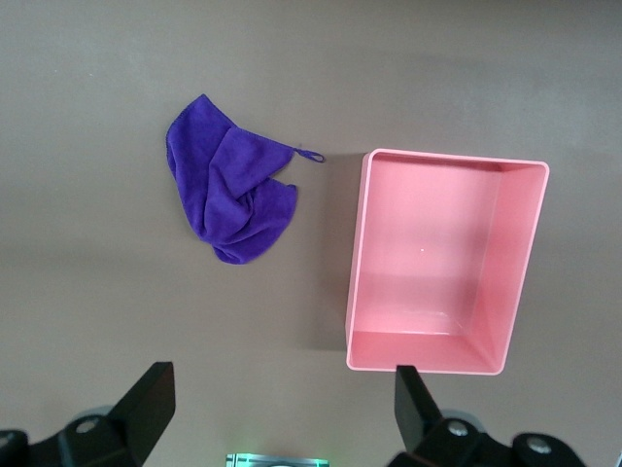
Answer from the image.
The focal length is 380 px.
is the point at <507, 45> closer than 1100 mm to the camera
yes
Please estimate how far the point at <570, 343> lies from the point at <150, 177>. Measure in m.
about 0.774 m
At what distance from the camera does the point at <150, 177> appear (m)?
about 0.570 m
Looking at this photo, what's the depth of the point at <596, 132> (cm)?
about 57.6 cm
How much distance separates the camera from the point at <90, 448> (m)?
about 0.097 m
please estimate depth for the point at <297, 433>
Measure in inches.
about 27.6 in
